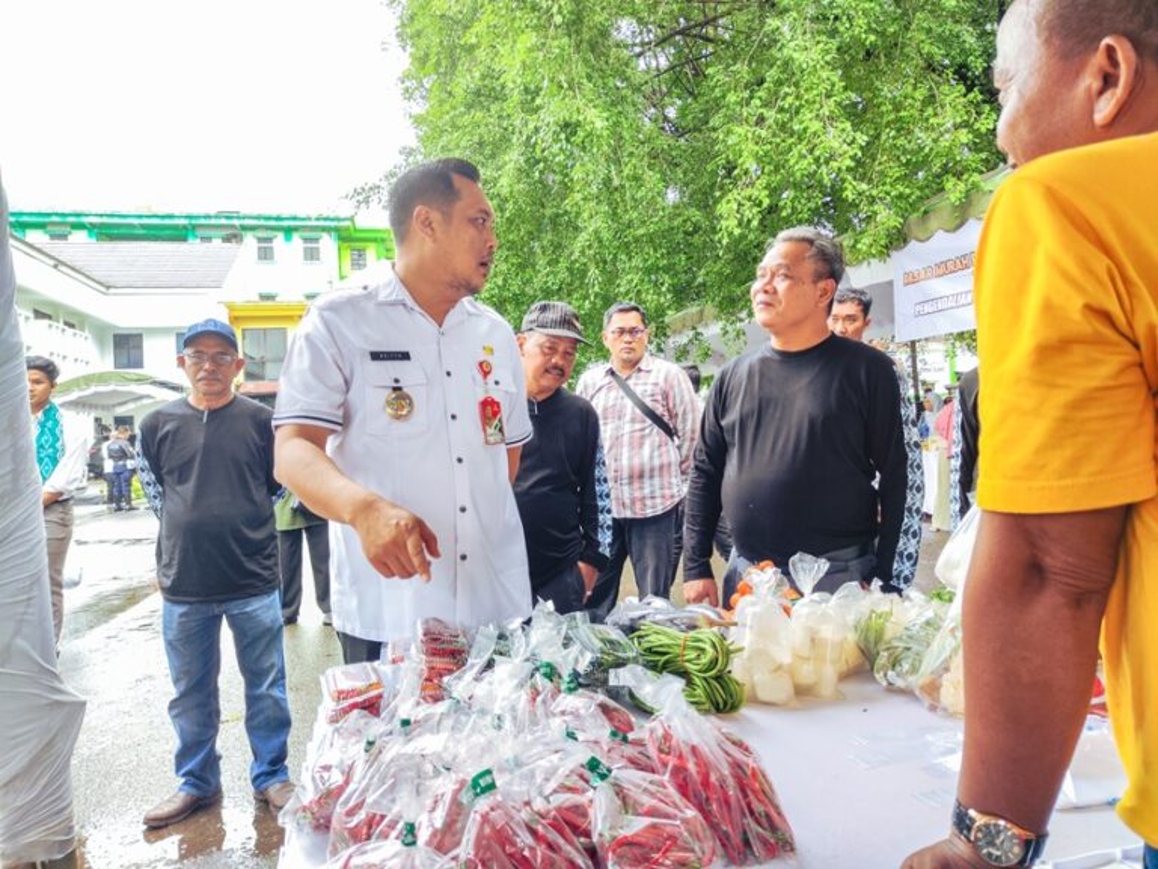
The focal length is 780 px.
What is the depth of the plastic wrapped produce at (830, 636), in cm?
181.2
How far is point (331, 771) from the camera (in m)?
1.301
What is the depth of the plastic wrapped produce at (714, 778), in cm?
120.5
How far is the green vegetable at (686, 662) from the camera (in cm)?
171.5
